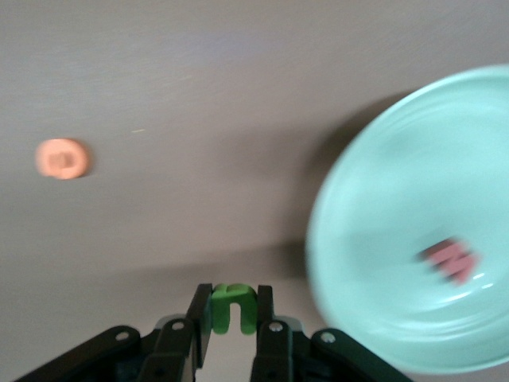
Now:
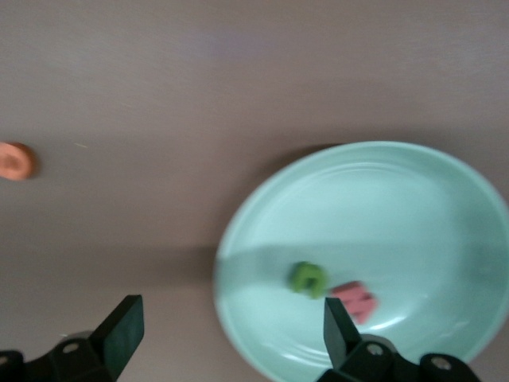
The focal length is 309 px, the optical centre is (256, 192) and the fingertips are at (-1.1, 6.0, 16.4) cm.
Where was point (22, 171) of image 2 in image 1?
[78, 167]
